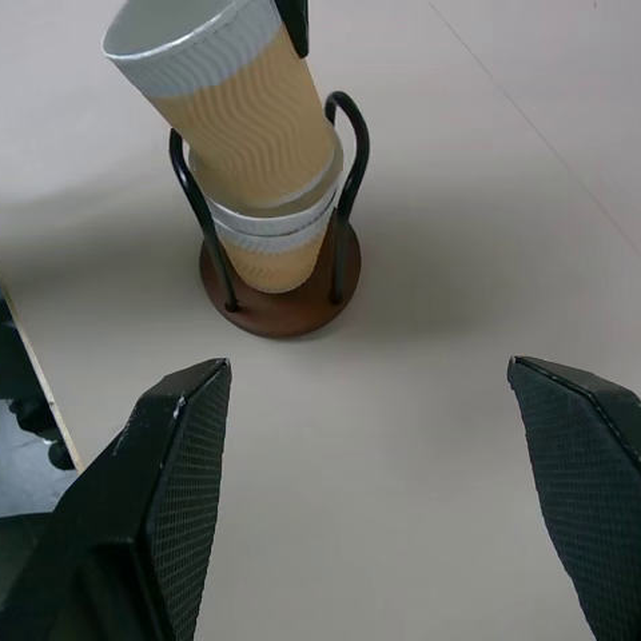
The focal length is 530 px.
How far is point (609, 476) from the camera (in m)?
0.07
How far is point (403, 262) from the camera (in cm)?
35.5
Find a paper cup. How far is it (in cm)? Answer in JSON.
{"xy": [217, 63], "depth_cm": 16.3}
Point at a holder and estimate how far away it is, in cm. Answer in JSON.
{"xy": [287, 314], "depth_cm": 33.1}
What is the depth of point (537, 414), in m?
0.09
